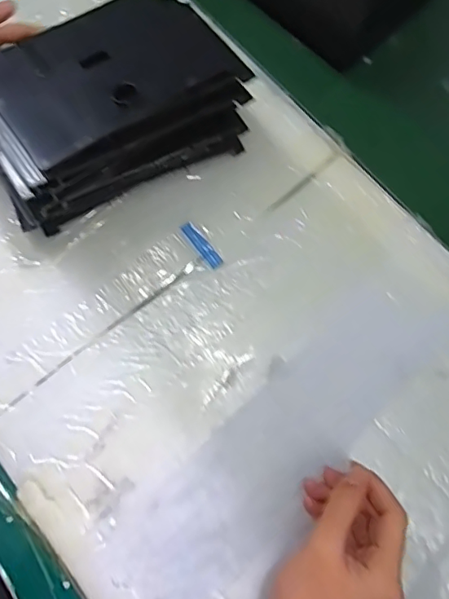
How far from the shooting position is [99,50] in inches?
14.75

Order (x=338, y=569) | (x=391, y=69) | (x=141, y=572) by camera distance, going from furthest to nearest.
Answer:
(x=391, y=69) → (x=141, y=572) → (x=338, y=569)

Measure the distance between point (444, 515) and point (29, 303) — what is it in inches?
14.51

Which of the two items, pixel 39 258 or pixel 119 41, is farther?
pixel 39 258

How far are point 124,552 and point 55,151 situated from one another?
29.2cm

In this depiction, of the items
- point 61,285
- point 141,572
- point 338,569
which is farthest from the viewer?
point 61,285

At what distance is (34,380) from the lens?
0.435m

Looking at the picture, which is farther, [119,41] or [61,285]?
[61,285]

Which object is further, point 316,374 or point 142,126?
point 316,374

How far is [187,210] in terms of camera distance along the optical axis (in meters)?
0.460

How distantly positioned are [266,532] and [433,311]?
0.221 metres

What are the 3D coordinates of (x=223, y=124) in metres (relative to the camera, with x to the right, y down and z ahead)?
(-0.001, -0.152, 0.419)

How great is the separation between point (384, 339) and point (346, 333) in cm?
3.2

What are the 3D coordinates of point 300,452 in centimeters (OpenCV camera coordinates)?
(5.9, 11.4, 42.7)

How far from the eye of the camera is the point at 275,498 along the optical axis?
420 millimetres

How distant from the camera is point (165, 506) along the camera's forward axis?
41.8cm

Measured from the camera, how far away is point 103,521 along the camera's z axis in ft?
1.366

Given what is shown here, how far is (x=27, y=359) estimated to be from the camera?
0.437 m

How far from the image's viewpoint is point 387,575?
0.351 m

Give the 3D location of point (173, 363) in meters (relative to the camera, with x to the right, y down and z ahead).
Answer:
(-0.041, 0.048, 0.438)

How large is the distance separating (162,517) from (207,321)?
14.5cm

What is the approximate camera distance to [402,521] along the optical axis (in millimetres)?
367

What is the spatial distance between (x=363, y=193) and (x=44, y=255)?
0.300m
